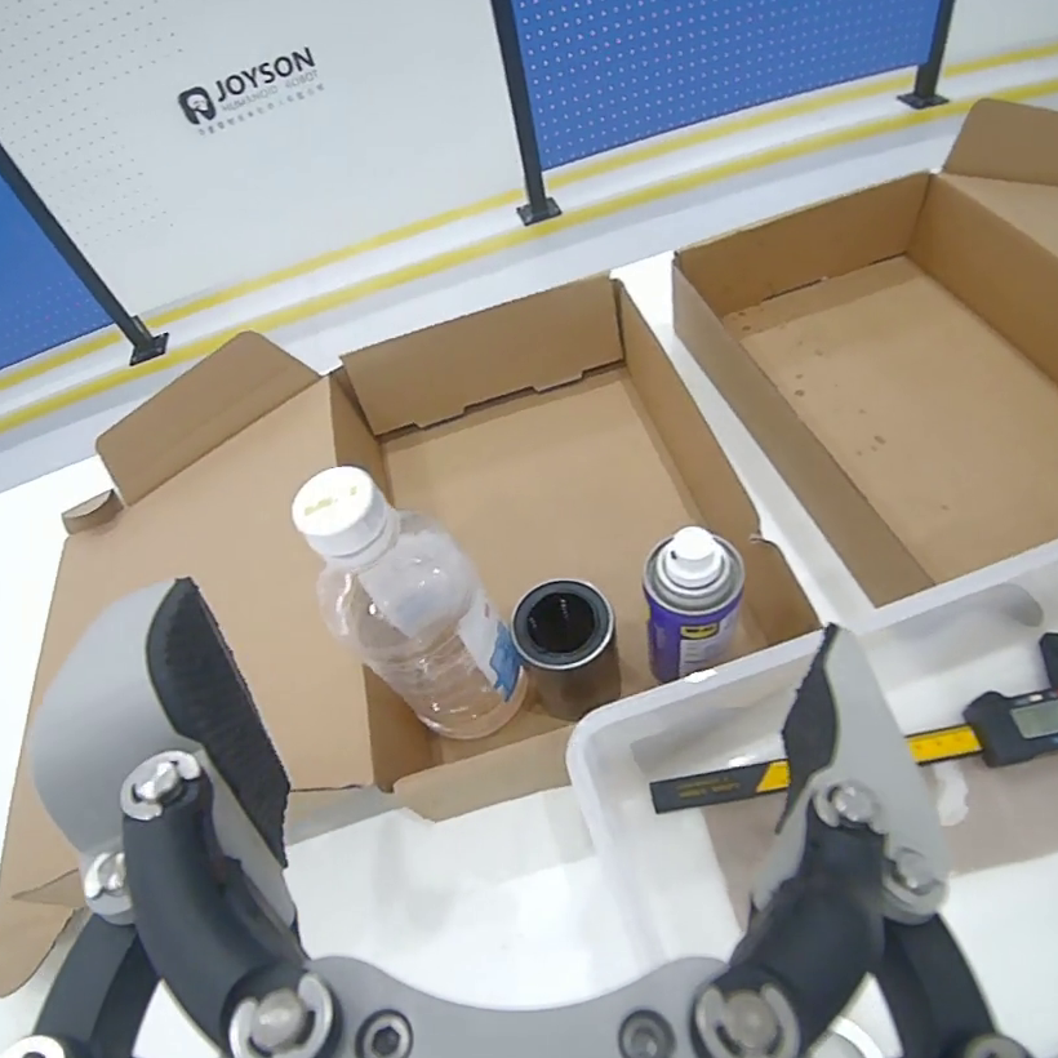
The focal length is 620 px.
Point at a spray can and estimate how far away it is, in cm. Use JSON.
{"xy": [696, 610], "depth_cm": 26.5}
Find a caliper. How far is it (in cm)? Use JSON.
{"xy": [1054, 720], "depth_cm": 28.5}
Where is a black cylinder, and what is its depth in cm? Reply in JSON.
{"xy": [565, 644], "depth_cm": 31.8}
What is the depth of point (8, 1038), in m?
0.31
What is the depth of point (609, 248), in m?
1.97
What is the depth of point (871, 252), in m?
0.48
